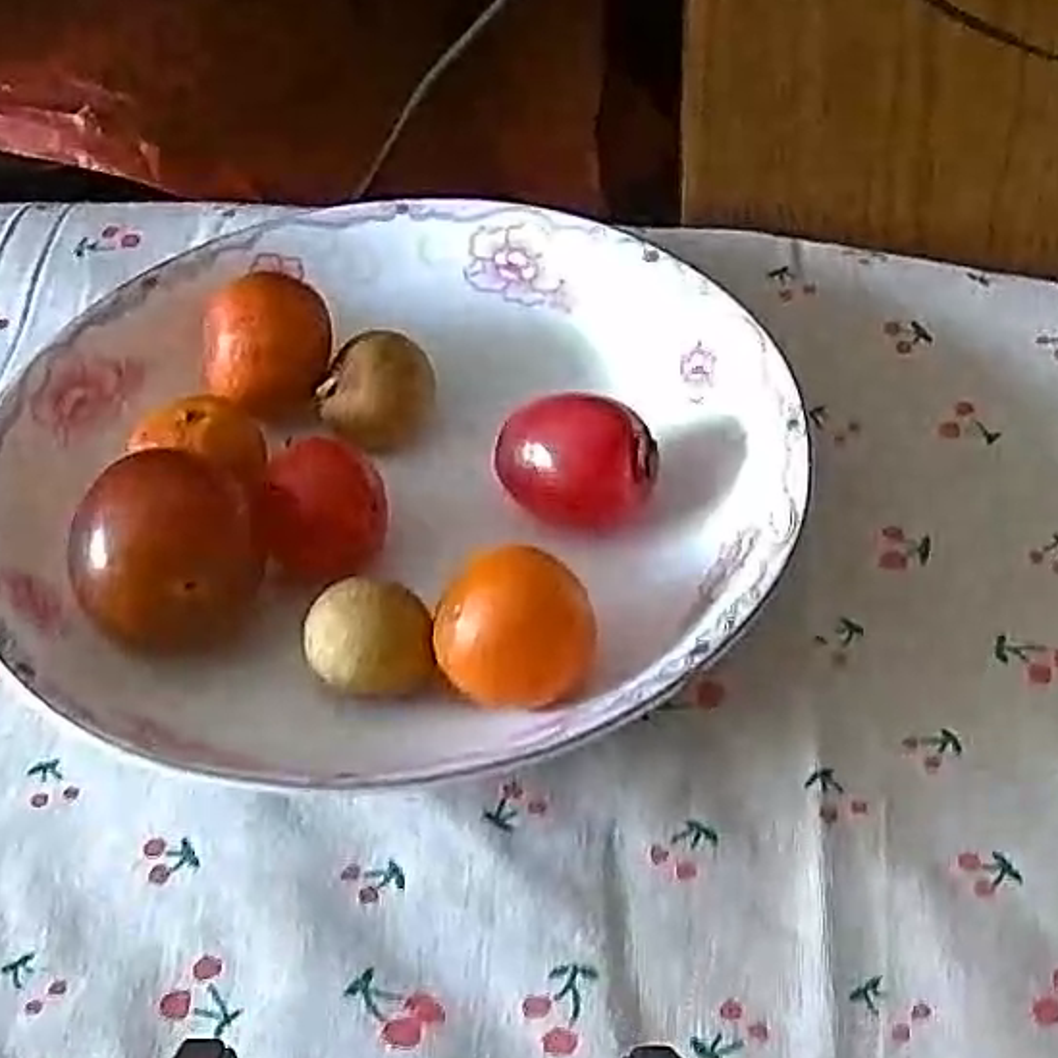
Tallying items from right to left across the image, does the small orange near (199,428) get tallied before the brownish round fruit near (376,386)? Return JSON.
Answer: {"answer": "no"}
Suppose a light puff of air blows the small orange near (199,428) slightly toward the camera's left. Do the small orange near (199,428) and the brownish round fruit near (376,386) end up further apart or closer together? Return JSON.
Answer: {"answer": "further apart"}
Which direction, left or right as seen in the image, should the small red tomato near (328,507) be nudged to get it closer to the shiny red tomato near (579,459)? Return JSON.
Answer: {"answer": "right"}
